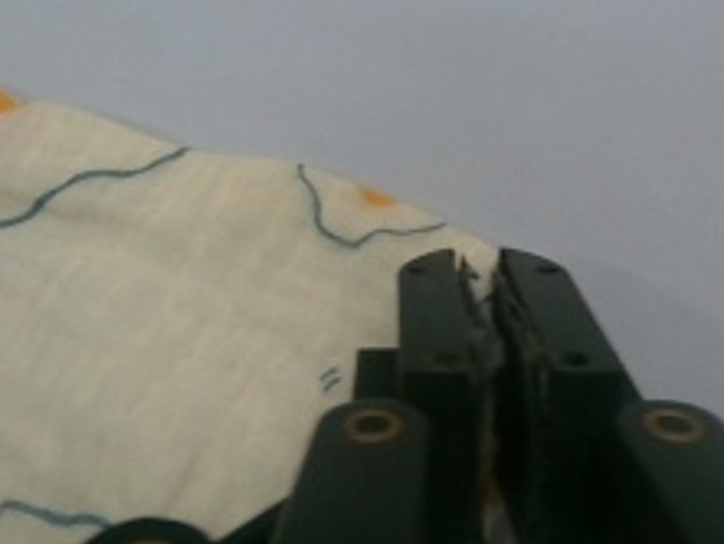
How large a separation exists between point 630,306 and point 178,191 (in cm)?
8.3

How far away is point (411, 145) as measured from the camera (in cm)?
13.3

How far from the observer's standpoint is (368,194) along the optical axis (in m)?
0.128

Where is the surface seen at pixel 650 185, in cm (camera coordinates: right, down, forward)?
(5.1, -1.5, 12.2)

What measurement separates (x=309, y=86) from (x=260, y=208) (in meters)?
0.030

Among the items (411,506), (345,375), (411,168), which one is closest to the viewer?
(411,506)

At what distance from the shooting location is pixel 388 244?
11.9cm

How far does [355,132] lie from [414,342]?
0.064m

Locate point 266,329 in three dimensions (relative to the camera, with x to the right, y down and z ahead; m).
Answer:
(-0.015, 0.009, 0.119)

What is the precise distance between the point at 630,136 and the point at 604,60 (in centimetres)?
1.9

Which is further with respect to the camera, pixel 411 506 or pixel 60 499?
pixel 60 499

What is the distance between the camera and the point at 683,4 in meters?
0.140

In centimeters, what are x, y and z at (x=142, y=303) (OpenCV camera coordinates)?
(-3.7, 0.5, 12.4)

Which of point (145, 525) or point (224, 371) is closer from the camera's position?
point (145, 525)

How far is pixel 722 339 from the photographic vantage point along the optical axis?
10.7 cm

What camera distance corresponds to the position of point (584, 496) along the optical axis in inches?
2.99

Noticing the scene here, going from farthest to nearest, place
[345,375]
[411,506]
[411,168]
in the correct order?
[411,168]
[345,375]
[411,506]

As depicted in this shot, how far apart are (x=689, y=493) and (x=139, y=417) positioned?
83 millimetres

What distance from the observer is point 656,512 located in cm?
6.0

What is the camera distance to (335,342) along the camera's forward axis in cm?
9.7

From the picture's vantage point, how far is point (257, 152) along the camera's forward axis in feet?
0.450
